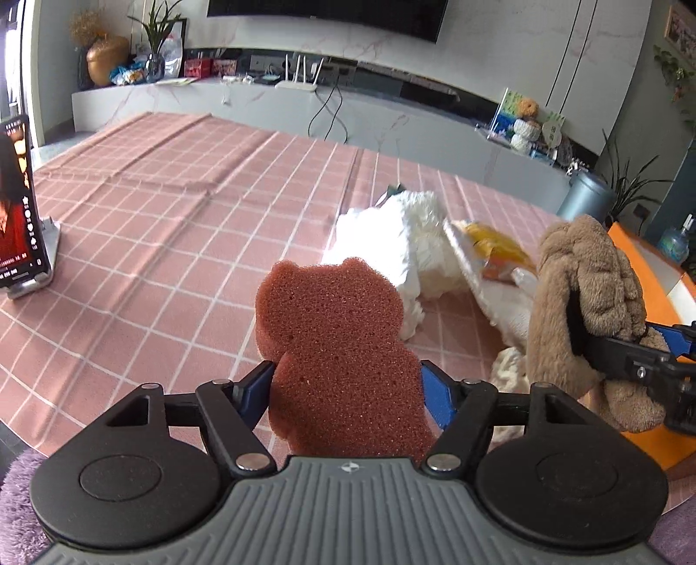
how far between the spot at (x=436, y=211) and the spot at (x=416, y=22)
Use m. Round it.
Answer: Roughly 1.48 metres.
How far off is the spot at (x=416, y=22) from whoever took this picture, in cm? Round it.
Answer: Roughly 114 centimetres.
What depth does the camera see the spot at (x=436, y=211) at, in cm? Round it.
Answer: Roughly 32 centimetres.
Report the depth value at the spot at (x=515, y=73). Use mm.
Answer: Roughly 1277 millimetres.
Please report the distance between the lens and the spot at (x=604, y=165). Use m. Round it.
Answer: Roughly 1.47 metres.
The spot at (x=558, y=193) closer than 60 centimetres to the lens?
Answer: No.
